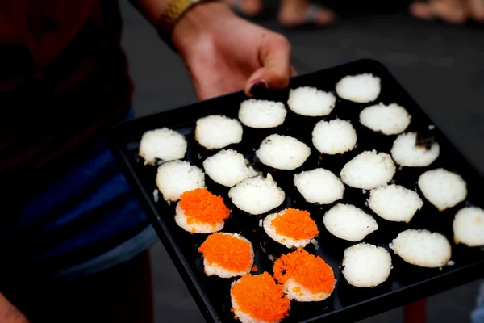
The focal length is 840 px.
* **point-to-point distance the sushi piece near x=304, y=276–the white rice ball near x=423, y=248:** 8.4 centimetres.
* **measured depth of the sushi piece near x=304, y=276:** 53.5 centimetres.
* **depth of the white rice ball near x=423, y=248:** 55.4 centimetres.
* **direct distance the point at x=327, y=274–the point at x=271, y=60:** 17.6 centimetres.
